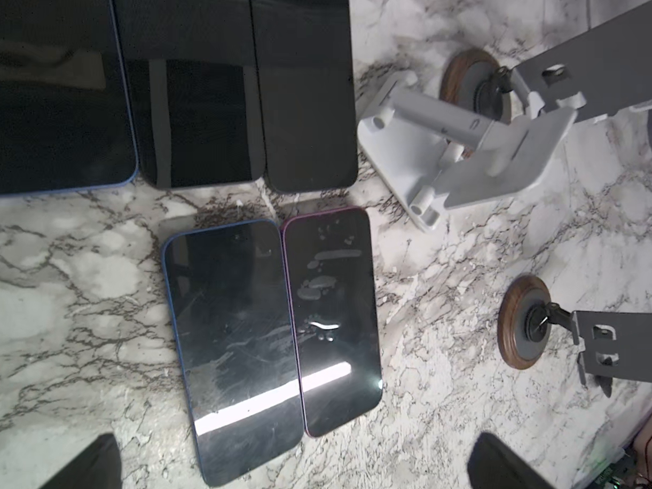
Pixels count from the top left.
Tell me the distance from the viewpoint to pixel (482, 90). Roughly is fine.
13 in
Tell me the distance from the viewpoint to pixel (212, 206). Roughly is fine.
8 in
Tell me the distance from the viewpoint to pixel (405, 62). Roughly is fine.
11 in
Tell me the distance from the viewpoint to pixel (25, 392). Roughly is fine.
6 in
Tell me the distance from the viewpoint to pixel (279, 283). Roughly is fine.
9 in
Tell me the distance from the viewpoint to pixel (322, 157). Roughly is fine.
9 in
